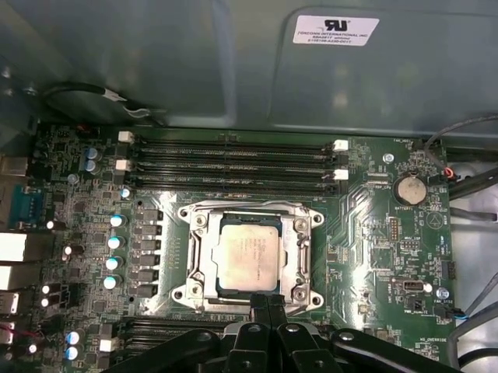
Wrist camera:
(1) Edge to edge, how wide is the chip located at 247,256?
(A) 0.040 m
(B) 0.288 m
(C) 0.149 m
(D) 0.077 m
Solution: (A)
